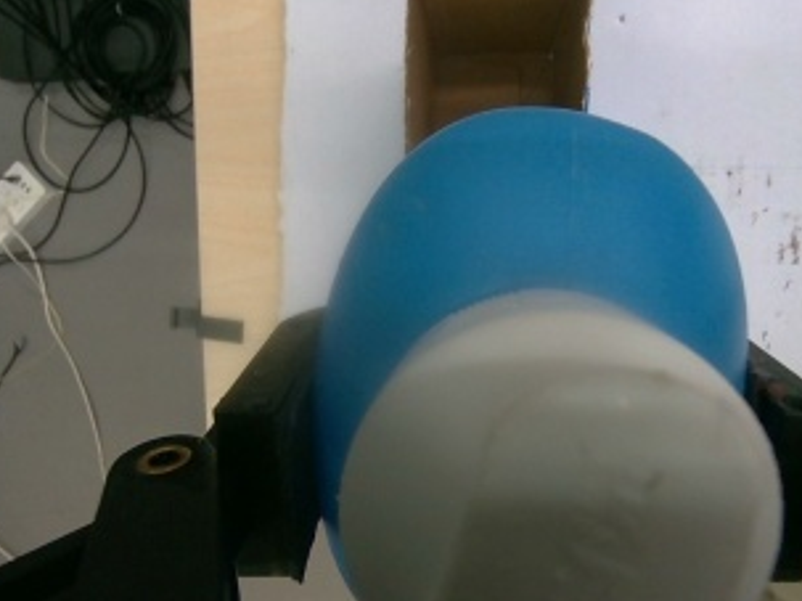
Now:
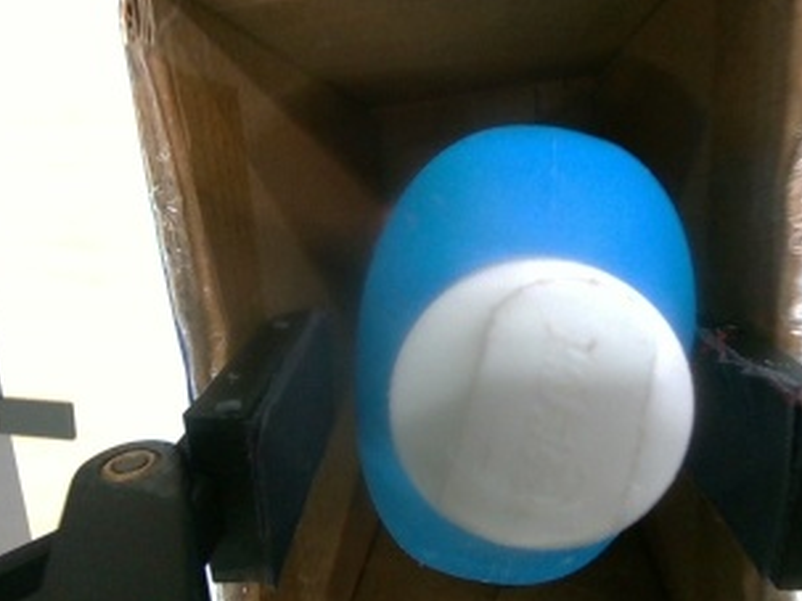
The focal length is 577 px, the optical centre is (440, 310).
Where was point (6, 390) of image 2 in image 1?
[203, 311]
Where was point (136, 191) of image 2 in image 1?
[303, 203]
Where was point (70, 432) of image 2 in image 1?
[239, 339]
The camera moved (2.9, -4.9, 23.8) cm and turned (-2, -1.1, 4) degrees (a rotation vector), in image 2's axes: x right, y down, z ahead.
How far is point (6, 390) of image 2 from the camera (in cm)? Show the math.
In image 1: (203, 311)
Lens distortion: small
Without the rotation = (203, 311) rotated by (2, 1.1, -4) degrees = (216, 307)
Disparity in x = 216 - 6 = 210 px
Pixels from centre = 216 - 440 = -224 px
Depth = (focal length × move right - pixels from centre × move ahead) / disparity = (577 × 2.9 - (-224) × 23.8) / 210 = (1673.3 - (-5331.2)) / 210 = 7004.5 / 210 = 33.4 cm
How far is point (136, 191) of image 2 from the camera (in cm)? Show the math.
In image 1: (303, 203)
Lens distortion: small
Without the rotation = (303, 203) rotated by (2, 1.1, -4) degrees = (306, 192)
Disparity in x = 306 - 136 = 170 px
Pixels from centre = 306 - 440 = -134 px
Depth = (focal length × move right - pixels from centre × move ahead) / disparity = (577 × 2.9 - (-134) × 23.8) / 170 = (1673.3 - (-3189.2)) / 170 = 4862.5 / 170 = 28.6 cm
